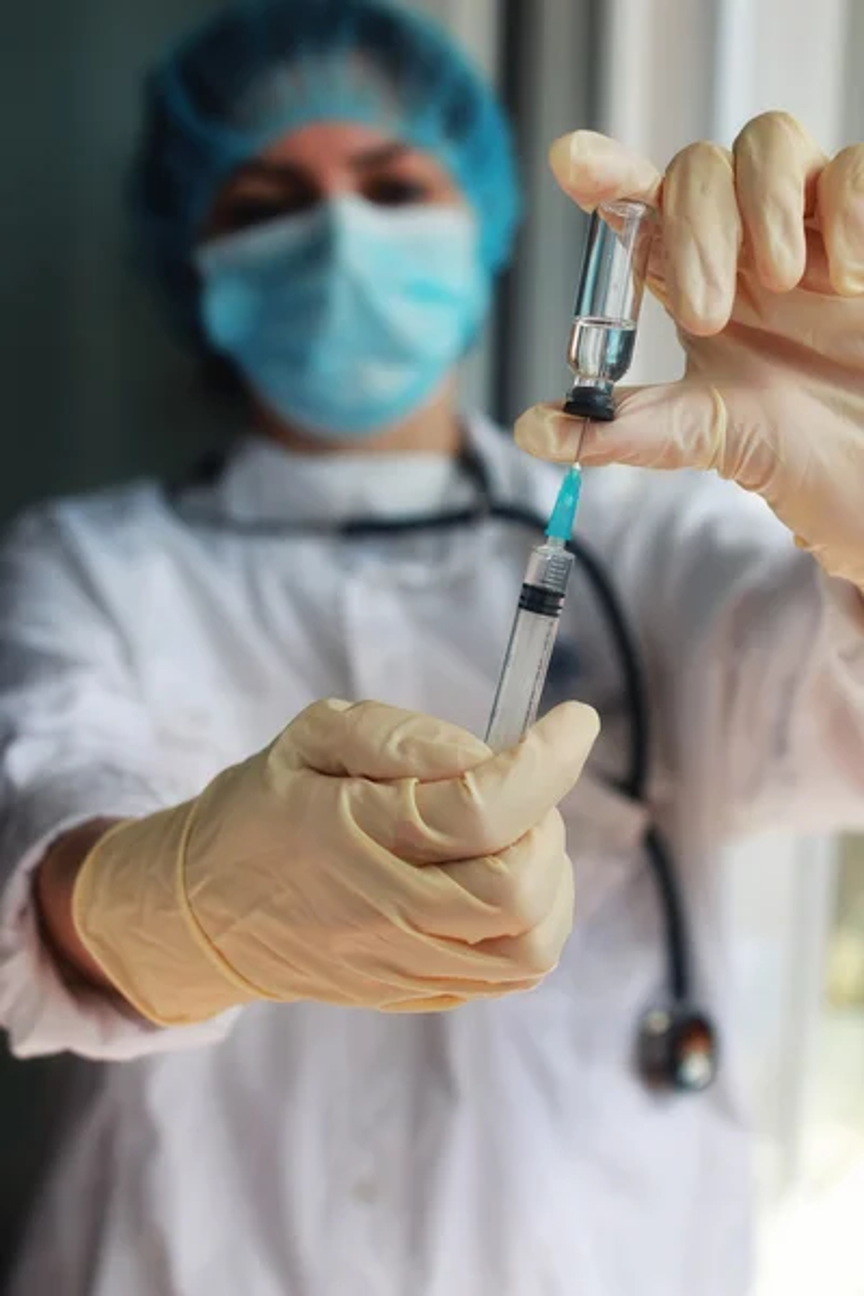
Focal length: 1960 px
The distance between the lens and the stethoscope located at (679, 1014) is 86.4 cm.
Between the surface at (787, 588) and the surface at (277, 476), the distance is 28.6 cm.
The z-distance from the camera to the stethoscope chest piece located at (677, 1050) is 85.8 cm.
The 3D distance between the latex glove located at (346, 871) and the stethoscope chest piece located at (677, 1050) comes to 28.2 cm.
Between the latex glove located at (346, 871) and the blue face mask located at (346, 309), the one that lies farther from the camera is the blue face mask.
